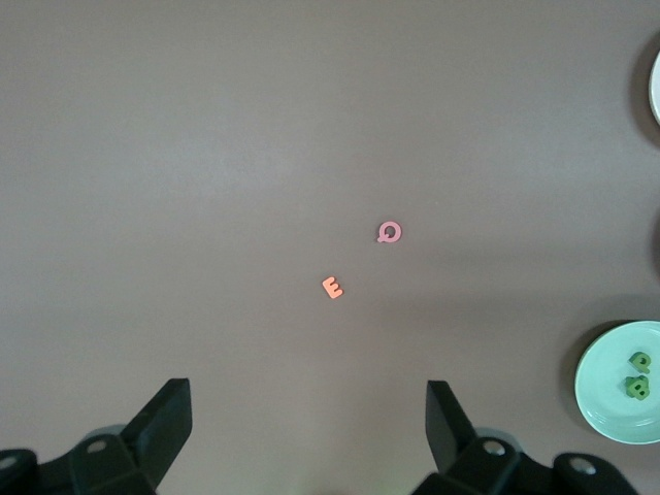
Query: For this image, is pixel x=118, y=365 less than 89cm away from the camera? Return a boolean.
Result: True
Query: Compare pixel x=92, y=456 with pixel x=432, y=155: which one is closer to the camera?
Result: Pixel x=92, y=456.
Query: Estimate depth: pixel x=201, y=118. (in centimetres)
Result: 60.9cm.
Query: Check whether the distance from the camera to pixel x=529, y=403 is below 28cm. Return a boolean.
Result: False
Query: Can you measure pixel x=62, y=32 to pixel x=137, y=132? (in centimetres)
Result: 18.3cm.
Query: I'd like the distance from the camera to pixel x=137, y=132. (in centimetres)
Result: 61.7cm.
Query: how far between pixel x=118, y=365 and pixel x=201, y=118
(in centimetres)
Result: 43.3cm.
